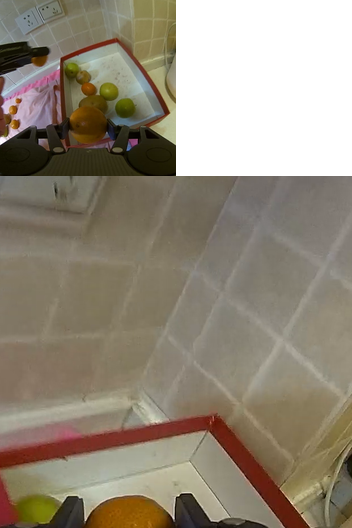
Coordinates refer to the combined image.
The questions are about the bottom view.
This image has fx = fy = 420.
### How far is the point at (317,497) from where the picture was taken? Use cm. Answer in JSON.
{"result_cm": 50.4}

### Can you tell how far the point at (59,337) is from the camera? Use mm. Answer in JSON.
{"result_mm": 363}

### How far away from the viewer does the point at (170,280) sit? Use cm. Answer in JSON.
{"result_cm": 41.6}

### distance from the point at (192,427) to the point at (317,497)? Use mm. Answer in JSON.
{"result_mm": 230}

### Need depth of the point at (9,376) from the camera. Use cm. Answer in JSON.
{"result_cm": 35.0}

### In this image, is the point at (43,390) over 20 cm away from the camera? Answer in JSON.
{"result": true}

